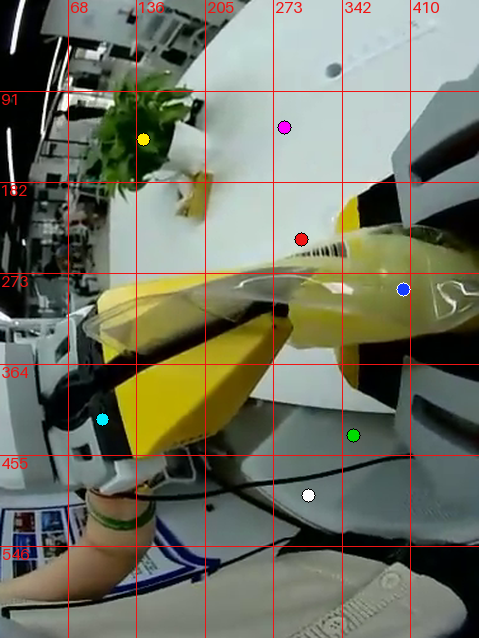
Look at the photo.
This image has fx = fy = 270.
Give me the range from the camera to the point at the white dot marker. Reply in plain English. By my estimate, the point at the white dot marker is 0.308 m from the camera.
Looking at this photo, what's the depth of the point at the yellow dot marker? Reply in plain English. From the lens, the point at the yellow dot marker is about 0.463 m away.
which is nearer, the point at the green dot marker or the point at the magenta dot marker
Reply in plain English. In the depth comparison of the point at the green dot marker and the point at the magenta dot marker, the closer one is the point at the green dot marker.
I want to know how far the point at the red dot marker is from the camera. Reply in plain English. The point at the red dot marker sits 0.454 m from the camera.
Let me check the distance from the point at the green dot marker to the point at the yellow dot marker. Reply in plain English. The point at the green dot marker and the point at the yellow dot marker sit about 0.704 m from each other.
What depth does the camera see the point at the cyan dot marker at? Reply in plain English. The image puts the point at the cyan dot marker at a depth of 0.073 m.
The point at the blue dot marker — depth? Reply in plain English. The image puts the point at the blue dot marker at a depth of 0.057 m.
